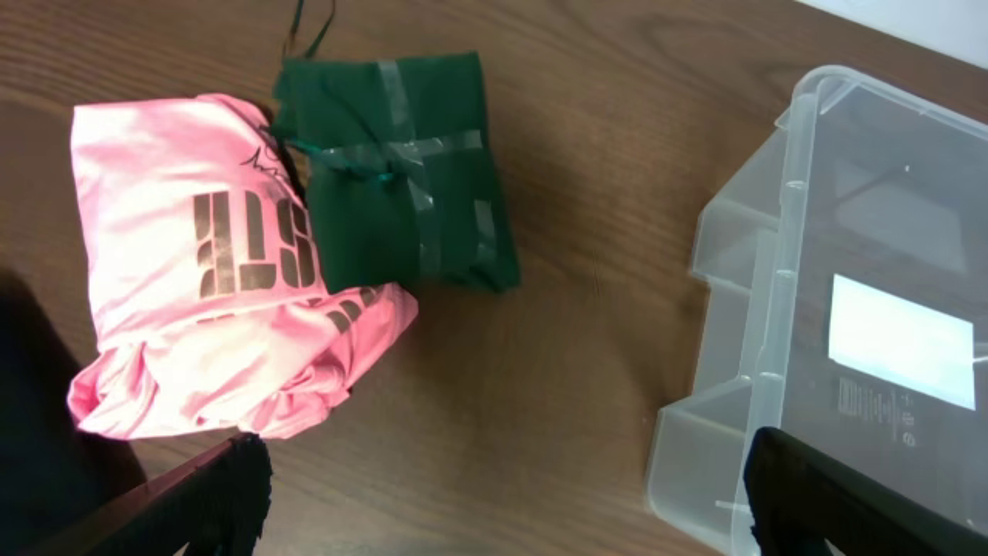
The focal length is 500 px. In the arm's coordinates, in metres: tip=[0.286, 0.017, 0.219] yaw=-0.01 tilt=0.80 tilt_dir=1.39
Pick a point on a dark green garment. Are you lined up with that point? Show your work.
Dark green garment: pixel (389, 241)
Going straight down, the gripper lands at: (428, 452)
Offset right in the picture: about -0.031 m
Offset up in the picture: about 0.116 m
Picture right, in the arm's axes = (cos(yaw), sin(yaw)) = (cos(-0.01), sin(-0.01)) = (1.000, -0.010)
Picture up, in the arm's axes = (-sin(yaw), cos(yaw)) = (0.010, 1.000)
Move = offset right * picture right + offset up * picture up = -0.031 * (1.000, -0.010) + 0.116 * (0.010, 1.000) = (-0.030, 0.116) m
New position = tip + move = (0.286, 0.017) + (-0.030, 0.116) = (0.256, 0.133) m
Length of the move = sqrt((-0.030)^2 + 0.116^2) = 0.120 m
Lined up (within 0.02 m)? 0.120 >= 0.02, so no
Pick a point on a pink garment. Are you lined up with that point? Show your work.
Pink garment: pixel (238, 349)
Going straight down, the gripper lands at: (428, 452)
Offset right in the picture: about -0.108 m
Offset up in the picture: about 0.051 m
Picture right, in the arm's axes = (cos(yaw), sin(yaw)) = (cos(-0.01), sin(-0.01)) = (1.000, -0.010)
Picture up, in the arm's axes = (-sin(yaw), cos(yaw)) = (0.010, 1.000)
Move = offset right * picture right + offset up * picture up = -0.108 * (1.000, -0.010) + 0.051 * (0.010, 1.000) = (-0.107, 0.052) m
New position = tip + move = (0.286, 0.017) + (-0.107, 0.052) = (0.179, 0.069) m
Length of the move = sqrt((-0.107)^2 + 0.052^2) = 0.119 m
Lined up (within 0.02 m)? 0.119 >= 0.02, so no
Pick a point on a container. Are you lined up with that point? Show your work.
Container: pixel (842, 246)
Going straight down, the gripper lands at: (428, 452)
Offset right in the picture: about 0.313 m
Offset up in the picture: about 0.155 m
Picture right, in the arm's axes = (cos(yaw), sin(yaw)) = (cos(-0.01), sin(-0.01)) = (1.000, -0.010)
Picture up, in the arm's axes = (-sin(yaw), cos(yaw)) = (0.010, 1.000)
Move = offset right * picture right + offset up * picture up = 0.313 * (1.000, -0.010) + 0.155 * (0.010, 1.000) = (0.315, 0.152) m
New position = tip + move = (0.286, 0.017) + (0.315, 0.152) = (0.601, 0.169) m
Length of the move = sqrt(0.315^2 + 0.152^2) = 0.350 m
Lined up (within 0.02 m)? 0.350 >= 0.02, so no
